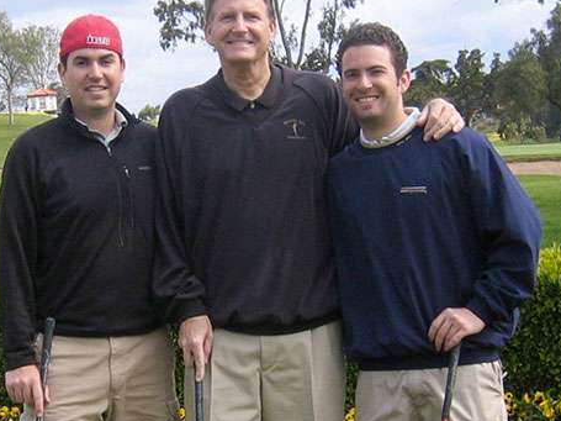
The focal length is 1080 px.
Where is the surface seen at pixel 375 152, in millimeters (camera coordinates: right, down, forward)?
(345, -211, 3942)

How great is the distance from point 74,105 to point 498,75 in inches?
1939

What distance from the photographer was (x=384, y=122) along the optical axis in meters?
3.94

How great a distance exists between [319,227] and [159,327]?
77cm

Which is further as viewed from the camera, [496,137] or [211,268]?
[496,137]

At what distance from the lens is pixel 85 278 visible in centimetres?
407

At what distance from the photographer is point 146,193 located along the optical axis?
4.11 metres

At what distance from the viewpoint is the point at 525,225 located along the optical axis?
150 inches

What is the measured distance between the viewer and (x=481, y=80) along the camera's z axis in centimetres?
5257

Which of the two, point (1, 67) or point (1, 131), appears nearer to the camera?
point (1, 131)

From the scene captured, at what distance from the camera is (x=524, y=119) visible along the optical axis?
52.6m

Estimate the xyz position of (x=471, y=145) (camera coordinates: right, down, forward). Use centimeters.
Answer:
(68, -23, 385)

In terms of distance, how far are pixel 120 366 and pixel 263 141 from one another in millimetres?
1028

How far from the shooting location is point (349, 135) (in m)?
4.22

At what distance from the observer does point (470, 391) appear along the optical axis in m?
3.85

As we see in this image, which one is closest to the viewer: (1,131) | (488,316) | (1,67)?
(488,316)

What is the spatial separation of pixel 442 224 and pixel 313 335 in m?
0.65

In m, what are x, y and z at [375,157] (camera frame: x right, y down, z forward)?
(0.34, -0.19, 3.92)

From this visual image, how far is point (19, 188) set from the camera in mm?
4046

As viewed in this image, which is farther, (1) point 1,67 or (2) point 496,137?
(1) point 1,67

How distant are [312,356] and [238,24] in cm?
126

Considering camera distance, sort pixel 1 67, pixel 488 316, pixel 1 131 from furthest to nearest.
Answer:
1. pixel 1 67
2. pixel 1 131
3. pixel 488 316

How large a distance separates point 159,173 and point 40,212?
1.57ft
